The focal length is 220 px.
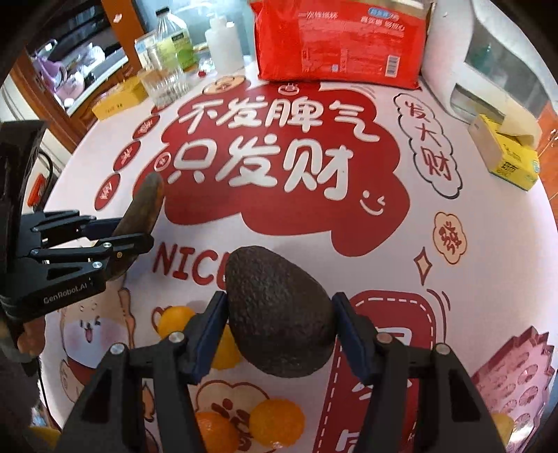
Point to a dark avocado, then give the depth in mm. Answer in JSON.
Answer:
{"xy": [279, 314], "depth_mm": 90}

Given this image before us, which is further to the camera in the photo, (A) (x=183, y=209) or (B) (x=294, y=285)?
(A) (x=183, y=209)

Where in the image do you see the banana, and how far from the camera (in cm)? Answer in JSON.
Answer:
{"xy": [144, 205], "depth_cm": 15.7}

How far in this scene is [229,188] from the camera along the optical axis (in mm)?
205

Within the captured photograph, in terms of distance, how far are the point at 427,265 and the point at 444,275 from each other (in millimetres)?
22

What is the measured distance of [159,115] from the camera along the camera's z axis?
284 millimetres

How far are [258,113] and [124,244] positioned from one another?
0.226 metres

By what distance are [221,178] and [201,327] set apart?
16.6 centimetres

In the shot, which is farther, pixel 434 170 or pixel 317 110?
pixel 317 110

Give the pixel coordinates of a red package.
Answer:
[338, 38]

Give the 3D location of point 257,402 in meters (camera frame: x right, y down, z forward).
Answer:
(-0.018, 0.129, 0.132)

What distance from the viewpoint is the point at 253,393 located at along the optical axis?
135 millimetres

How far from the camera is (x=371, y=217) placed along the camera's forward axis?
0.180 m

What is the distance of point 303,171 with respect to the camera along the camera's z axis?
204 mm

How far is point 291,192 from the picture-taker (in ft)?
0.643

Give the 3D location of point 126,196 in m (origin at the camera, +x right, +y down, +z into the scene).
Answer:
(-0.199, -0.056, 0.220)

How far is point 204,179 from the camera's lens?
0.212 metres

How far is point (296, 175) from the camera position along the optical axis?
20.3 centimetres

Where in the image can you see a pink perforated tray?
(516, 383)

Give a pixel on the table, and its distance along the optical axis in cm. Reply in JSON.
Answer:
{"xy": [400, 222], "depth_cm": 17.6}

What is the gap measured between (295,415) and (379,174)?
226 mm

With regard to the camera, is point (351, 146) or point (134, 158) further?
point (134, 158)
